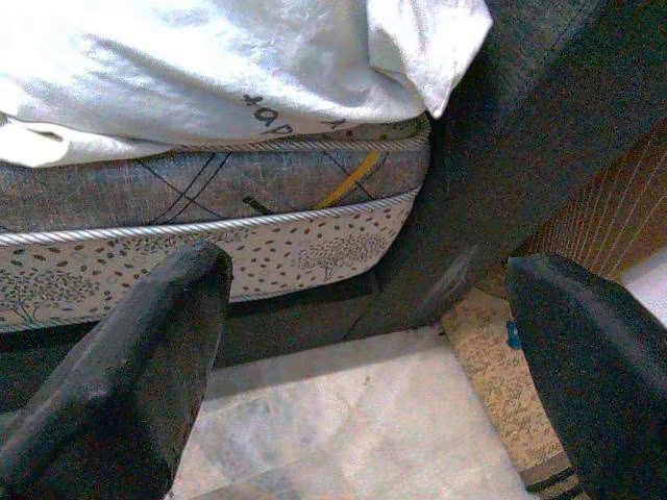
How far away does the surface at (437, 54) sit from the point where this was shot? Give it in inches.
10.4 in
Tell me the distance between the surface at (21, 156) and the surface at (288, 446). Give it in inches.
20.5 in
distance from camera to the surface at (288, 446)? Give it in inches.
24.6 in
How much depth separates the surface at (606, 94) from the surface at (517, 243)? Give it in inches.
9.3 in
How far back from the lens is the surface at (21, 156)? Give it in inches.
10.1 in
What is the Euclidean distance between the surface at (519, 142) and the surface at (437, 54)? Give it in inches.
6.1 in
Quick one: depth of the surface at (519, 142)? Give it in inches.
14.9 in
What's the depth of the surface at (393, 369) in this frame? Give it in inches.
29.2 in
